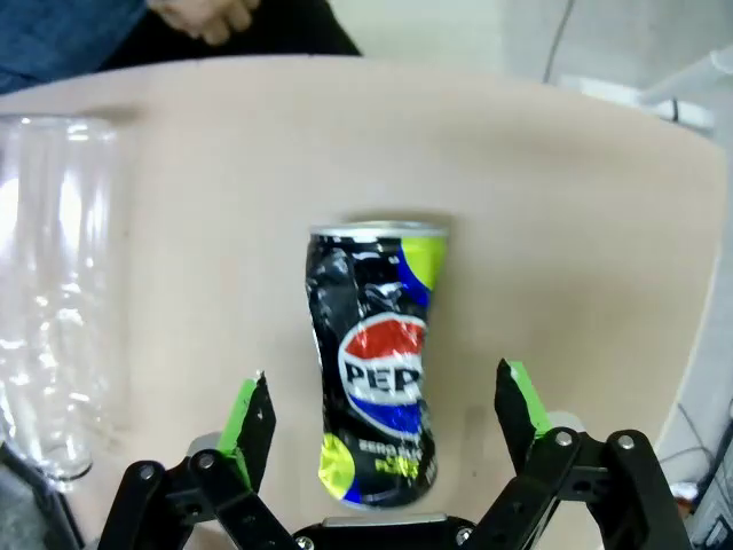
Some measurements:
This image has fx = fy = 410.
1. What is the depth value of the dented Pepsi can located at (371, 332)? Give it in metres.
About 0.141 metres
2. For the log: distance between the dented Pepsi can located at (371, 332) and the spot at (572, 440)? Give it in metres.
About 0.074 metres
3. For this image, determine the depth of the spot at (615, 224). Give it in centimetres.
About 16.0 centimetres
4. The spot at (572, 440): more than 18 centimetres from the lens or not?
No
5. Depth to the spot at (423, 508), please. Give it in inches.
About 8.1 inches
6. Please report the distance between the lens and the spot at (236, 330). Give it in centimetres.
About 20.7 centimetres
